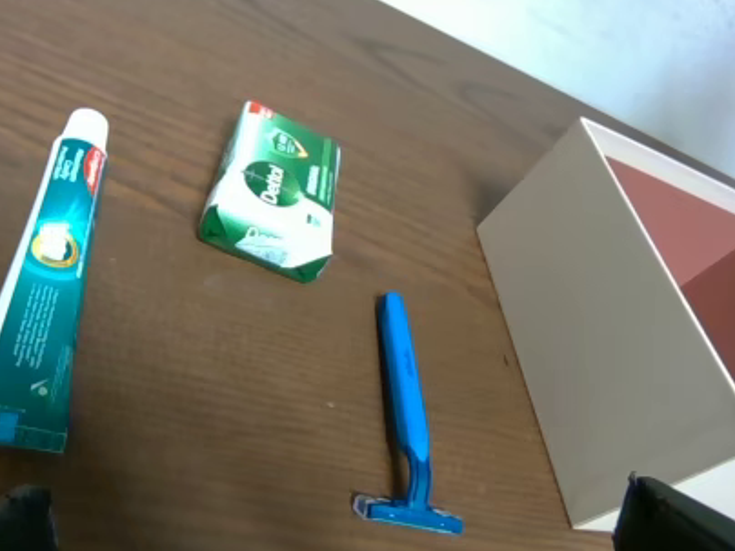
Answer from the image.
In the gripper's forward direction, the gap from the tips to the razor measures 9.1 cm.
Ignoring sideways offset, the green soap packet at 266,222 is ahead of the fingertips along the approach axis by 17.2 cm.
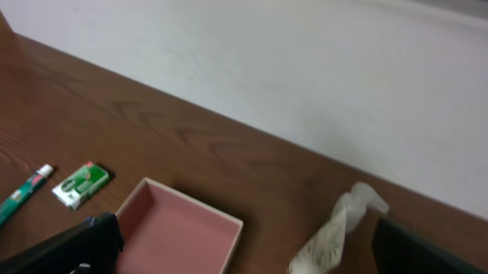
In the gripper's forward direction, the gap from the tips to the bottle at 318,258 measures 17.5 cm.
